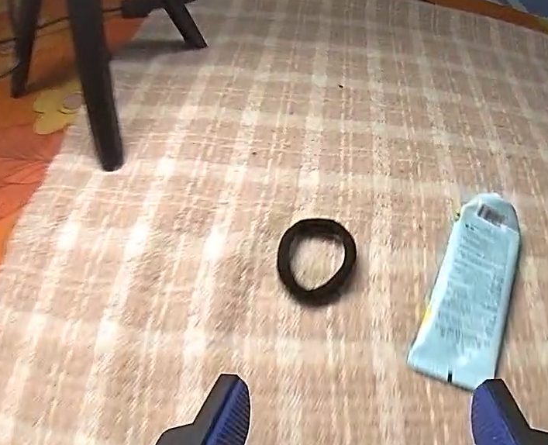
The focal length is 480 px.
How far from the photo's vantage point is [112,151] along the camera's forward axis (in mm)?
255

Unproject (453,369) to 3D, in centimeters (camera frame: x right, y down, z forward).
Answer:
(7.3, 6.0, 18.1)

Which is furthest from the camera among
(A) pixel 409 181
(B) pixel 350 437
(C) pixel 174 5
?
(C) pixel 174 5

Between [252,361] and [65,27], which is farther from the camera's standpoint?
[65,27]

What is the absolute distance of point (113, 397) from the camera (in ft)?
0.566

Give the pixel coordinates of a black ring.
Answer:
(316, 262)

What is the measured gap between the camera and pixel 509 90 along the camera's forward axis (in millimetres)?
334

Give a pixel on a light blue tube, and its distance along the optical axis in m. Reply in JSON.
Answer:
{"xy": [470, 300], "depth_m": 0.198}

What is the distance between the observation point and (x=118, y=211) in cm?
23.5

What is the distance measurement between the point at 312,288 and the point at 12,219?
16.8 centimetres

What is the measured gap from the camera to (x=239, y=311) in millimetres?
200

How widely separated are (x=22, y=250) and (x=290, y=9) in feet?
0.953

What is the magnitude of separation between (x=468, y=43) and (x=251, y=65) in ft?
0.652

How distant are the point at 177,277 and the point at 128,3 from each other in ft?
0.984

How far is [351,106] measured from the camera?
0.980 ft

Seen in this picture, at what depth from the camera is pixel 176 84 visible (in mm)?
306

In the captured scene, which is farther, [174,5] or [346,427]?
[174,5]

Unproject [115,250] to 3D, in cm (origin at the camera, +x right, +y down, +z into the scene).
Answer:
(-7.5, 1.2, 21.9)

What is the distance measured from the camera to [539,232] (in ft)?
0.779
